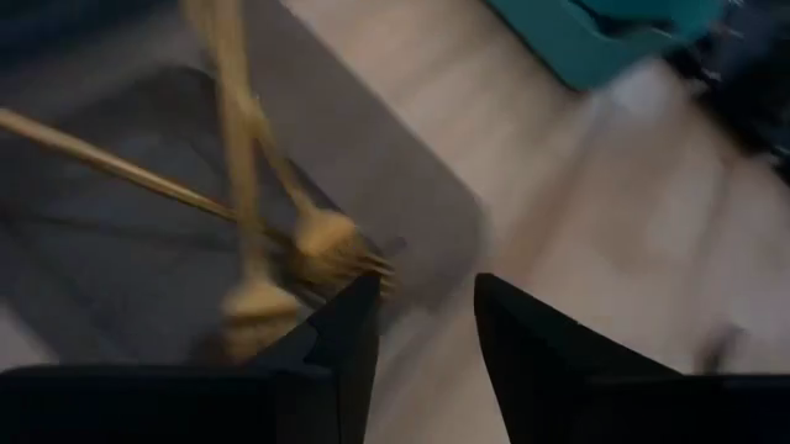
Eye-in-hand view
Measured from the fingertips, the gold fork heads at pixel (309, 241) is 0.08 meters away.
